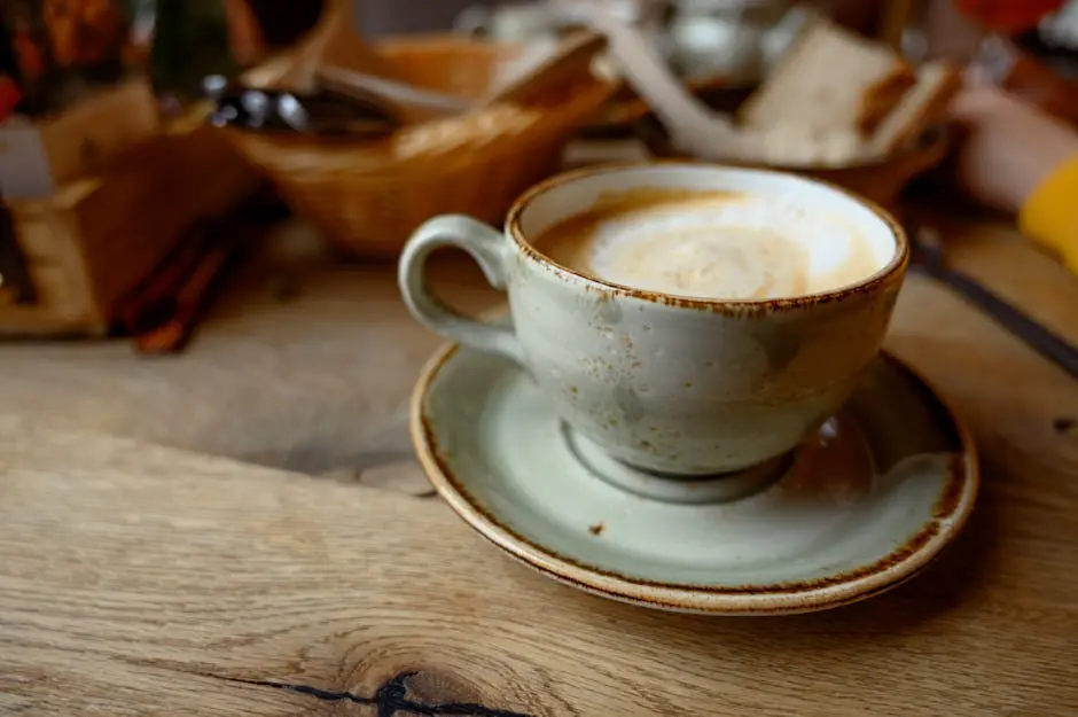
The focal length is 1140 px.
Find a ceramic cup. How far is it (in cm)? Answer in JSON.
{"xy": [663, 338], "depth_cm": 30.1}
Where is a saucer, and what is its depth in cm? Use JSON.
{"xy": [701, 524], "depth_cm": 32.9}
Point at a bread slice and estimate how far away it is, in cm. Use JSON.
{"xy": [830, 84], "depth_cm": 54.1}
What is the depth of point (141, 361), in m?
0.425
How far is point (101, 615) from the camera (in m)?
0.313
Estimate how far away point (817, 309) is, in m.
0.298
